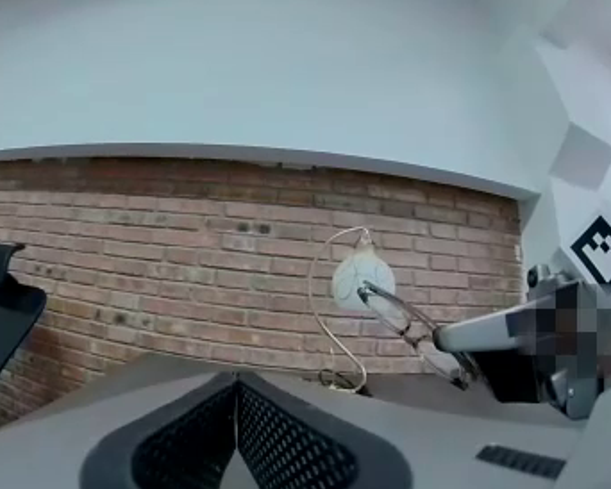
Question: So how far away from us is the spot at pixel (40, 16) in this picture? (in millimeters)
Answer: Its depth is about 744 mm.

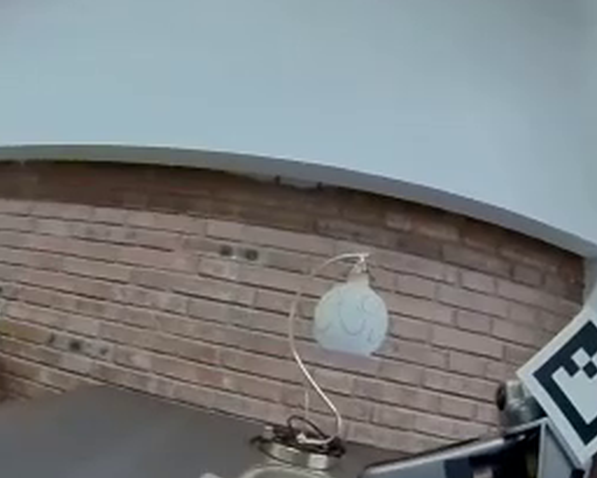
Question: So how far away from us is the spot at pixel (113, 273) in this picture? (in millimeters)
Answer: Its depth is about 945 mm.

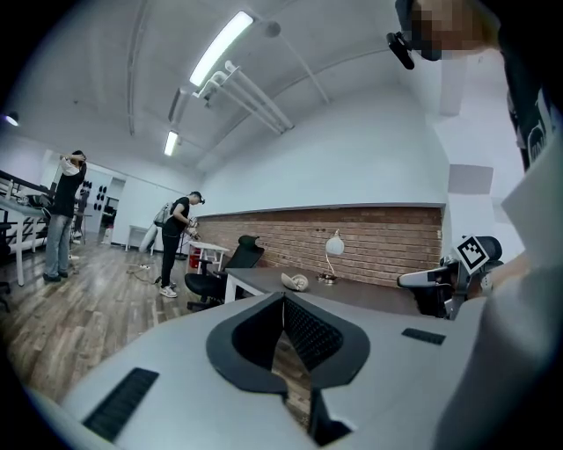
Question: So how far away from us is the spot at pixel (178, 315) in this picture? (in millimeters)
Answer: Its depth is about 1087 mm.

